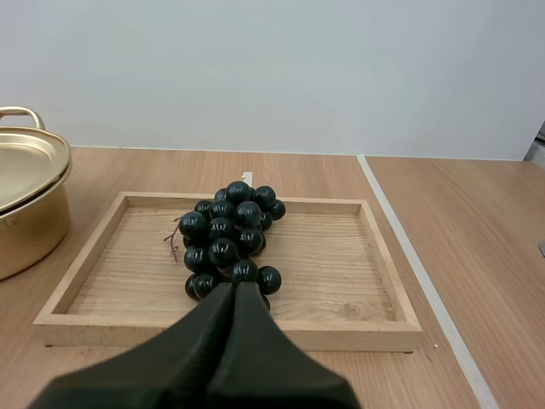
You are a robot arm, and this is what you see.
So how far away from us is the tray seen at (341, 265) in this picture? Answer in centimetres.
Looks like 29.3 cm.
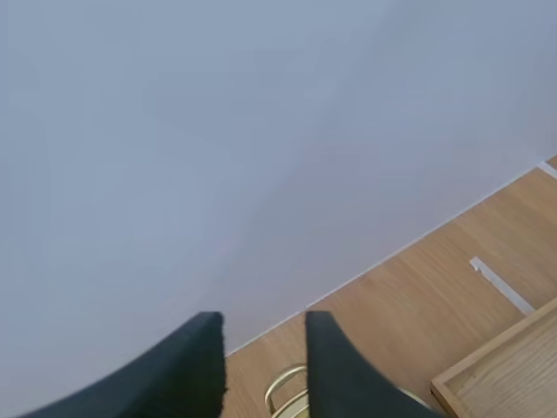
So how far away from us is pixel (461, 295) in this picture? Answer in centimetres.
Looks like 46.5 cm.
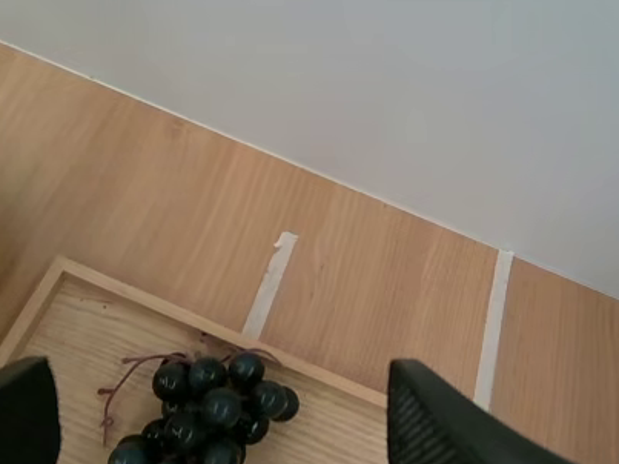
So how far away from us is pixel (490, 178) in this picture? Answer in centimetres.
Looks like 40.9 cm.
